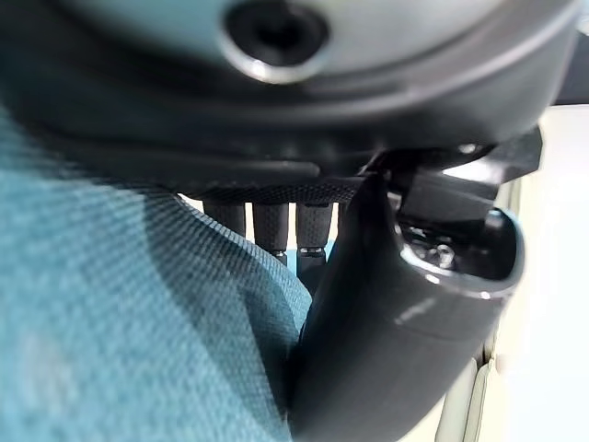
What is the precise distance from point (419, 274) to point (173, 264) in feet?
0.179

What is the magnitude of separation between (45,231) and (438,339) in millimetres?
76

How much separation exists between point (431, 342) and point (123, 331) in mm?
61

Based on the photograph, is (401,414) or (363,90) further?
(401,414)

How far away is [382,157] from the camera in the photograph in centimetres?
6.8

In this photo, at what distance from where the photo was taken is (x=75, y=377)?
1.62 inches

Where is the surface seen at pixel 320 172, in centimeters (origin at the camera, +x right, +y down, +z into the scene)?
(0.3, -1.5, 6.9)

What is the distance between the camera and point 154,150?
2.23 inches

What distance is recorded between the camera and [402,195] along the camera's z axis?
66 mm

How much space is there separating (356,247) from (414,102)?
0.033m

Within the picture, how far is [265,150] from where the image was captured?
58mm

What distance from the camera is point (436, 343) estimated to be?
0.062 m

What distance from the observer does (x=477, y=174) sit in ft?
0.199

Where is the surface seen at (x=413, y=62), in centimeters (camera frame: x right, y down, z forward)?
(1.7, -2.7, 4.5)

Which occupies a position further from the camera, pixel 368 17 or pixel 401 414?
pixel 401 414

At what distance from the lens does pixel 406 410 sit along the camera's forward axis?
2.90 inches

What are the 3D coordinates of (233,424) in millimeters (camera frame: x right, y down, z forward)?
(-17, 45, 65)

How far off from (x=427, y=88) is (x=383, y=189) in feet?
0.079

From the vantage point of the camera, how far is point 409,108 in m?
0.049

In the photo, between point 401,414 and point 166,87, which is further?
point 401,414
